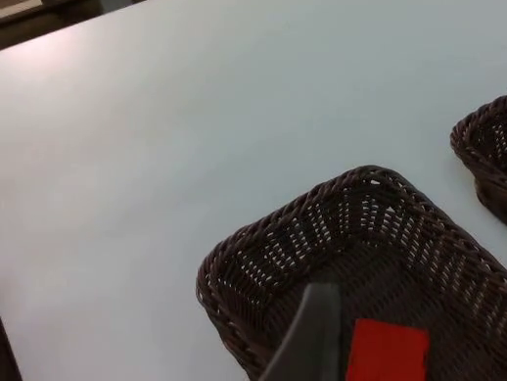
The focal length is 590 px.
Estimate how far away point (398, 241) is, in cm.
50.6
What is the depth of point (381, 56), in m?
0.719
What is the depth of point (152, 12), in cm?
79.3
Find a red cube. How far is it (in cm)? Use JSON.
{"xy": [389, 355], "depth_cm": 39.5}
